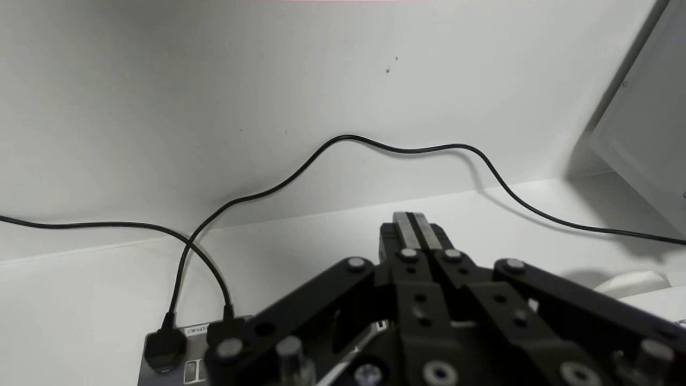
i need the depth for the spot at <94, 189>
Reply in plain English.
It's roughly 20.2 in from the lens.
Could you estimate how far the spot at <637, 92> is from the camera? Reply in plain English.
Depth: 20.1 in.
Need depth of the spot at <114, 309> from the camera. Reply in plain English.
Looks like 20.9 in.
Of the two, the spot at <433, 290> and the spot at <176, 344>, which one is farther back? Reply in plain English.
I think the spot at <176, 344>.
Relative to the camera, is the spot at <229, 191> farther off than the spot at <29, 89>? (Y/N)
Y
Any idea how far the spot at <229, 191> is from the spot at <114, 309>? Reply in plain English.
About 9.2 in, straight-line.
